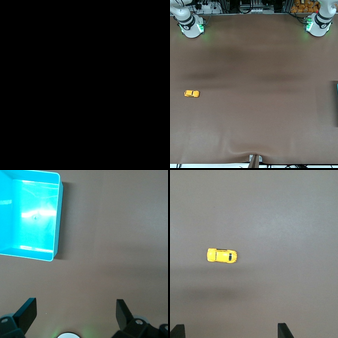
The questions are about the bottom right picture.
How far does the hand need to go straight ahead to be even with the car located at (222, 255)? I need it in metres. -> 0.397 m
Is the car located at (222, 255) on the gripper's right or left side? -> left
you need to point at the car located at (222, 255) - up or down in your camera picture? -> up
